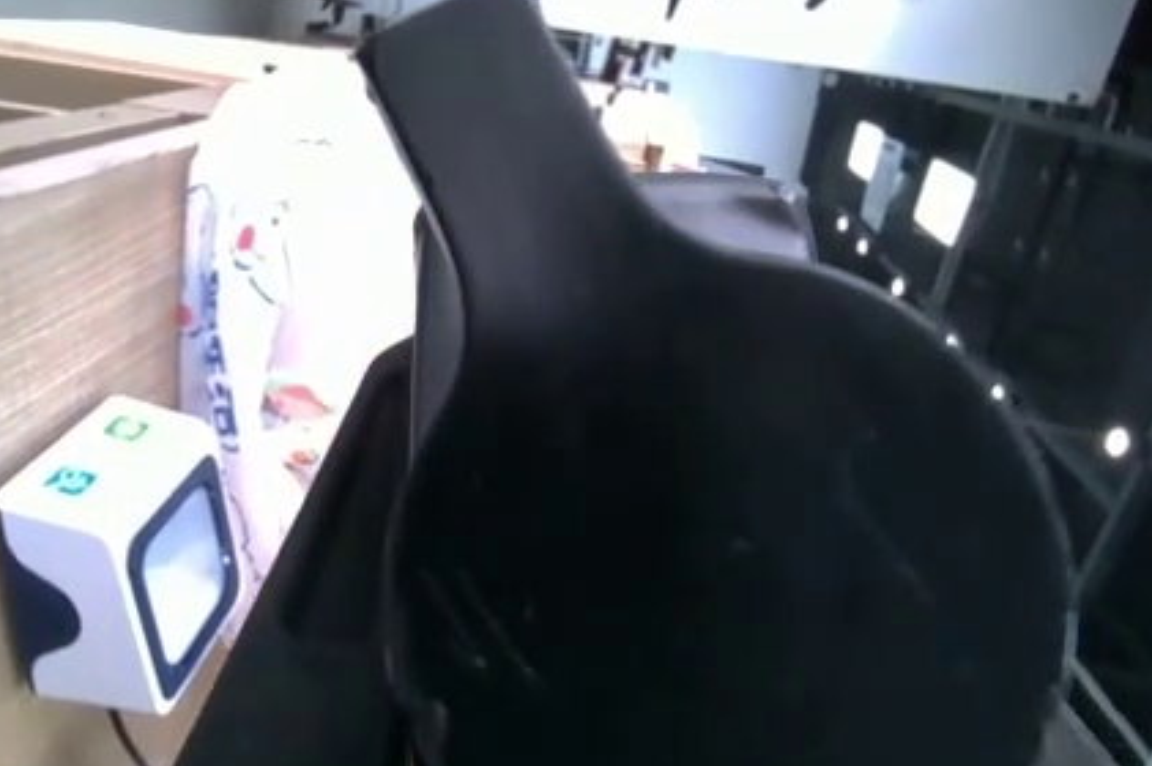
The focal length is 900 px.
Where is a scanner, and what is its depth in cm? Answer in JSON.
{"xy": [121, 567], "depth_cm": 36.0}
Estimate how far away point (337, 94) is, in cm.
49.8
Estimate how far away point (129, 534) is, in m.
0.361
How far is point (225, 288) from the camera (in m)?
0.471
